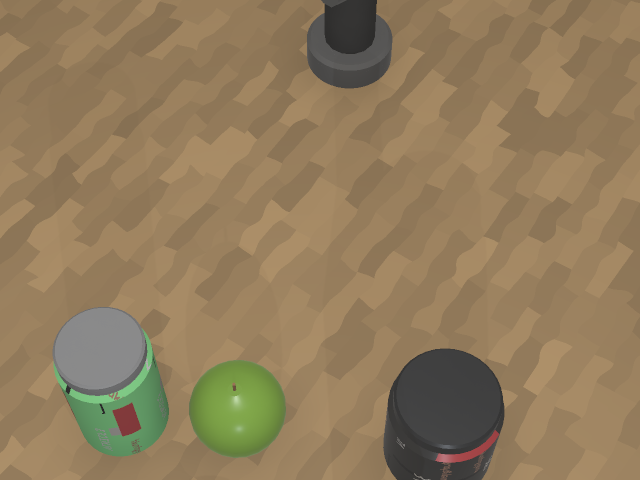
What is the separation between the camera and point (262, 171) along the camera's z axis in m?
1.078

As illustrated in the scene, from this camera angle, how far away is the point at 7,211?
1.054 metres

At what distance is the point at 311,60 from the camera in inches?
44.40

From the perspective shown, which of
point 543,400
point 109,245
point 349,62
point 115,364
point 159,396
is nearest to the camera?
point 115,364

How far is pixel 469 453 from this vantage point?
32.67 inches

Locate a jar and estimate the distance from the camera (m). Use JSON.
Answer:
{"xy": [443, 417], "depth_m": 0.827}

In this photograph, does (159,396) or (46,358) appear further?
(46,358)

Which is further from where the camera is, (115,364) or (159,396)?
(159,396)

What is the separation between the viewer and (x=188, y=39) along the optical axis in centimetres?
116.9

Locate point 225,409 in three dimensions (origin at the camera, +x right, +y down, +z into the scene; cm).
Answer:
(-7.4, 13.2, 87.0)

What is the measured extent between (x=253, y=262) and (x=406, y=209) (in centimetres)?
15.4

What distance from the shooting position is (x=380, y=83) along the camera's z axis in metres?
1.136

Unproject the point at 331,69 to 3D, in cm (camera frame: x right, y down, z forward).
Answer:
(1.1, -16.9, 111.0)

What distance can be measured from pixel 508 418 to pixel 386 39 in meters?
0.406

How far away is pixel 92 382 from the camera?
0.815m

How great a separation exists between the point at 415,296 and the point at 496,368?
9.8cm

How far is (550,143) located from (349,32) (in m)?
0.224

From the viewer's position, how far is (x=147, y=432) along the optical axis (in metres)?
0.900
